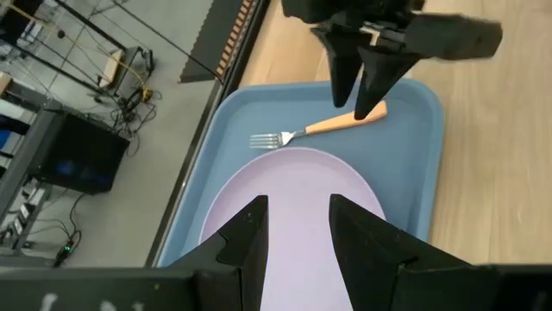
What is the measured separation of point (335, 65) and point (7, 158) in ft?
10.37

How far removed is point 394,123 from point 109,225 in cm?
248.3

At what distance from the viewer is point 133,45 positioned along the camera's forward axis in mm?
3007

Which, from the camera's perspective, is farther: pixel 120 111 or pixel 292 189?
pixel 120 111

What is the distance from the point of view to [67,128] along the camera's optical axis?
83.32 inches

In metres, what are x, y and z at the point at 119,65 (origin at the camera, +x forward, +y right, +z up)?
(2.629, -1.507, 0.886)

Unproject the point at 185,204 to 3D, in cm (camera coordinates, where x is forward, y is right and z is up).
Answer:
(45.3, -15.1, -7.4)

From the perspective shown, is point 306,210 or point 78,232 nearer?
point 306,210

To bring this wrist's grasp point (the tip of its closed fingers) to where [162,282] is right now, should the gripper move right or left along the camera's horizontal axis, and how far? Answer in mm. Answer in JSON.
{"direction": "left", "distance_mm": 25}

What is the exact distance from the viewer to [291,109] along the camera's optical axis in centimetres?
44.7

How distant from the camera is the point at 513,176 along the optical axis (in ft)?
0.89

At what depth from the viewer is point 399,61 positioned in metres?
0.21

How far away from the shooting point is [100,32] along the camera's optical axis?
2694 millimetres

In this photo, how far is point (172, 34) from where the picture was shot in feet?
8.78

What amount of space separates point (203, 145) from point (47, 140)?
2.29 m

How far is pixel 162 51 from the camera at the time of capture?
2784mm

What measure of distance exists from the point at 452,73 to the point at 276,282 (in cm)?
33.9

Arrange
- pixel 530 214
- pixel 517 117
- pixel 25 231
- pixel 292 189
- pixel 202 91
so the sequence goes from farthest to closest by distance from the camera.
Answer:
pixel 25 231 > pixel 202 91 > pixel 292 189 > pixel 517 117 > pixel 530 214

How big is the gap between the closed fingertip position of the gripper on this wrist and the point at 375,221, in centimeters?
3.7

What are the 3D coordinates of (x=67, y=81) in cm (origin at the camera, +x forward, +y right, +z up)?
(295.7, -225.4, 82.3)

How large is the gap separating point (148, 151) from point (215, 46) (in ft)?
3.31

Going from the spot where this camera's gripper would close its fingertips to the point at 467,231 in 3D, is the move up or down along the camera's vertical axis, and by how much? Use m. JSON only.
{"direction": "down", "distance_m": 0.053}

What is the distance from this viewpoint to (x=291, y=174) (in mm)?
399

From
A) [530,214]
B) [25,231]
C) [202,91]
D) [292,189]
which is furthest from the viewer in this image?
[25,231]

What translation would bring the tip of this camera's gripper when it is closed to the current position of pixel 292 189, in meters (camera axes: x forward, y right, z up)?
(0.282, 0.010, -0.024)

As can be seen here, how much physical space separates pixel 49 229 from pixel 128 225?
1280mm

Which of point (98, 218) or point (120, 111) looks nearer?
point (98, 218)
